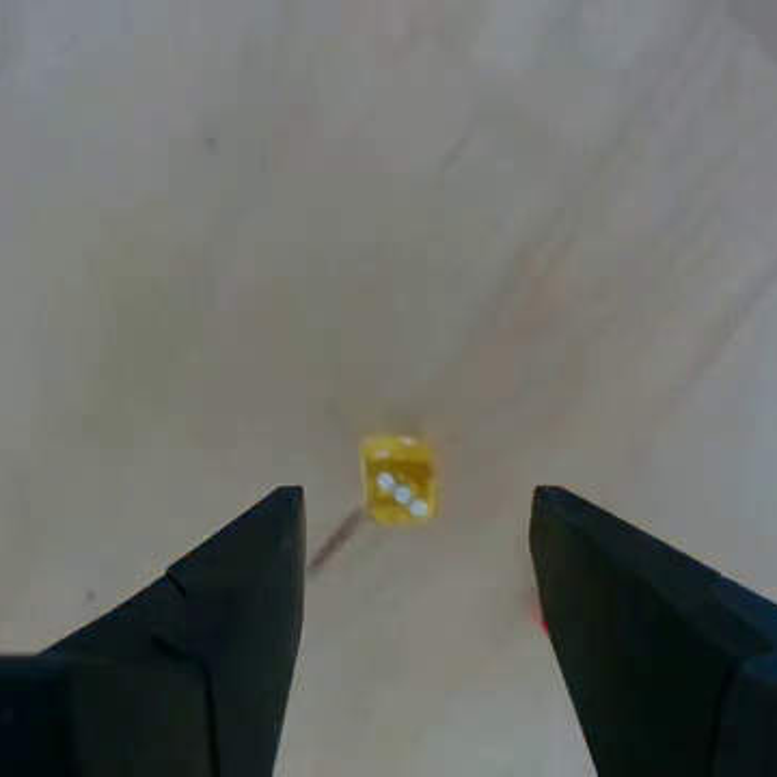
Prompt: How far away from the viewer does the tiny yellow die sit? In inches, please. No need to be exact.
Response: Somewhere near 6 inches.

